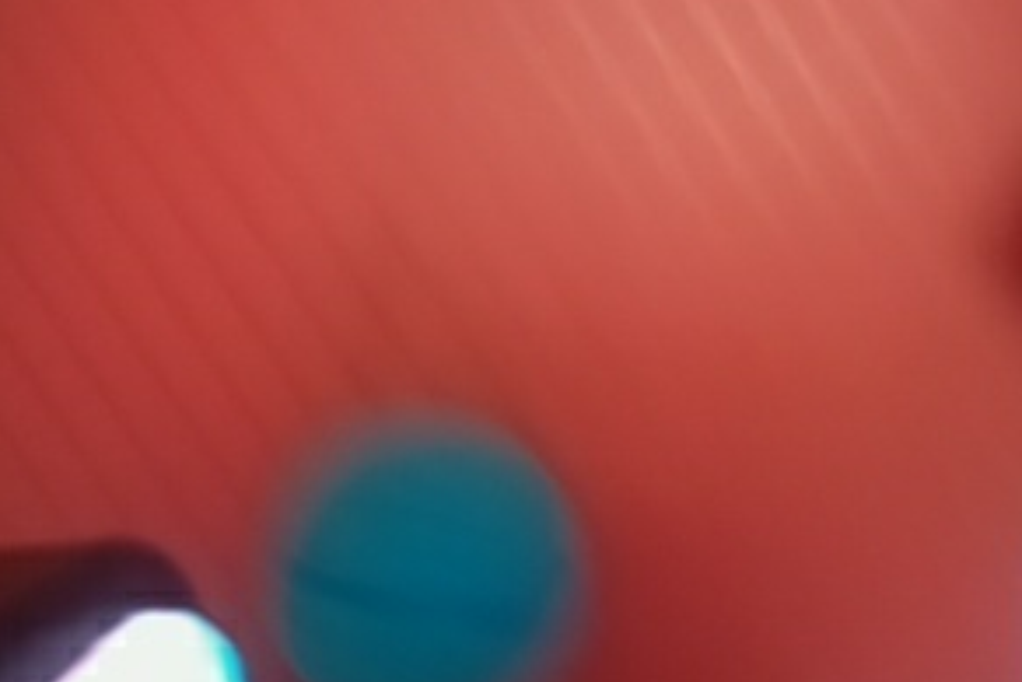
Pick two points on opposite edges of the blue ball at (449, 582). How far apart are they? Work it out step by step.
Real size ≈ 4.5 cm
Edges: (278, 582), (579, 582)
Size in the image = 579 - 278 = 301 px
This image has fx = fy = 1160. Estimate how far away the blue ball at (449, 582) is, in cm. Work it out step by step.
Depth = focal length · real size / size in the image = 1160 · 4.5 / 301 = 17.3 cm
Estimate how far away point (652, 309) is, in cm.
17.7
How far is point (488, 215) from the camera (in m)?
0.175
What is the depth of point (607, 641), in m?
0.175
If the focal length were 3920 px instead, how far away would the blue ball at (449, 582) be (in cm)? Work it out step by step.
Depth = focal length · real size / size in the image = 3920 · 4.5 / 301 = 58.6 cm
